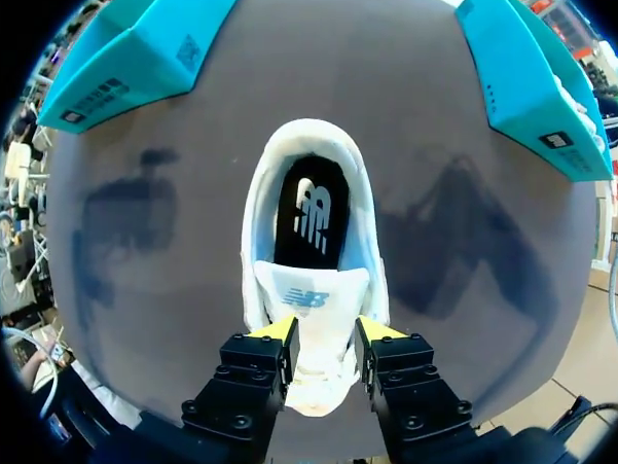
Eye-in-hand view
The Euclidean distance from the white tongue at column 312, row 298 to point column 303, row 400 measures 12.8 cm.
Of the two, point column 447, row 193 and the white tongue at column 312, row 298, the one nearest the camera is the white tongue at column 312, row 298.
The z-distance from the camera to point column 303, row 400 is 15.9 cm.
